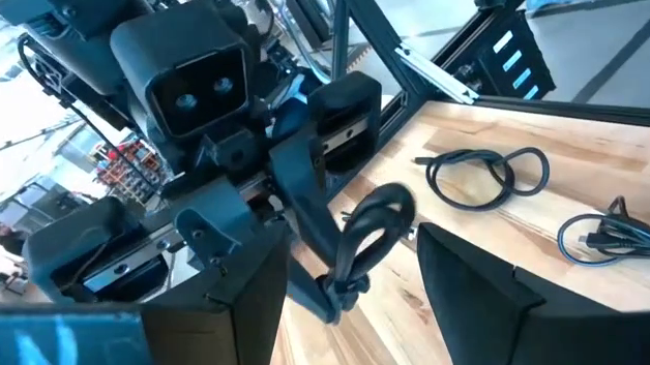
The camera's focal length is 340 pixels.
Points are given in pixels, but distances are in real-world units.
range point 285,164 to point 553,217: 11 in
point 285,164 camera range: 6 in
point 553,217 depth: 12 in
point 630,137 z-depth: 12 in
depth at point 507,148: 16 in
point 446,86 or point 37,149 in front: point 446,86
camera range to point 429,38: 122 in
